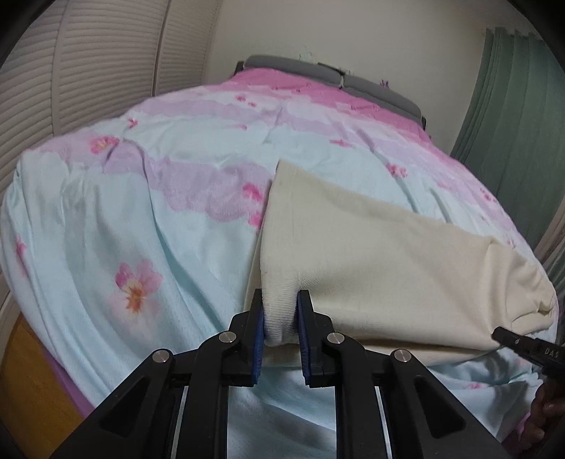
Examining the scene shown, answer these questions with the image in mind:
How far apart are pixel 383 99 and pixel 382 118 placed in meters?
0.573

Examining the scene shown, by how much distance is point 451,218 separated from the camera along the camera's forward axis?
0.361 metres

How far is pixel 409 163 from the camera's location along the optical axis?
51.0 centimetres

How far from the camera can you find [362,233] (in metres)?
0.210

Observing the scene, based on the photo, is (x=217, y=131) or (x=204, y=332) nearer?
(x=204, y=332)

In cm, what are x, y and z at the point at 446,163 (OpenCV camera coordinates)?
(84.1, -35.3, 86.2)

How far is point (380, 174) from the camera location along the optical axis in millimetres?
402

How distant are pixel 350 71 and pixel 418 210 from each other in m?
2.077

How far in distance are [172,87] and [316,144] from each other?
1.669 metres

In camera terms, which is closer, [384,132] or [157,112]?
[157,112]

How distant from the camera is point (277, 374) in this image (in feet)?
0.380

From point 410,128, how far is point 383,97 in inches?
22.85

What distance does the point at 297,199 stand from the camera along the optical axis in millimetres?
227

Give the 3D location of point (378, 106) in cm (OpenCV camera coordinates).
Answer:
(74.8, -97.1, 140.9)

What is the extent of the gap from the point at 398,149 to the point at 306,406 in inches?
26.45

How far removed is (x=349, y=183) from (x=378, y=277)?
21.4 cm

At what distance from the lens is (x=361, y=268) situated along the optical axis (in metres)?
0.169

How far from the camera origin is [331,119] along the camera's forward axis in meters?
0.638

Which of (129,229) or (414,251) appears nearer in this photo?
(129,229)

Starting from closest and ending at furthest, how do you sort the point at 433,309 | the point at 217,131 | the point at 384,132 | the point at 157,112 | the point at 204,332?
the point at 204,332 → the point at 433,309 → the point at 217,131 → the point at 157,112 → the point at 384,132

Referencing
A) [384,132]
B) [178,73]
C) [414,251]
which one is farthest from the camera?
[178,73]

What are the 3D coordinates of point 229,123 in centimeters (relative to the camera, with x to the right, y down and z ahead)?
(-12.1, -24.3, 45.2)

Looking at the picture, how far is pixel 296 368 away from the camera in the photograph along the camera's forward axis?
0.119 meters
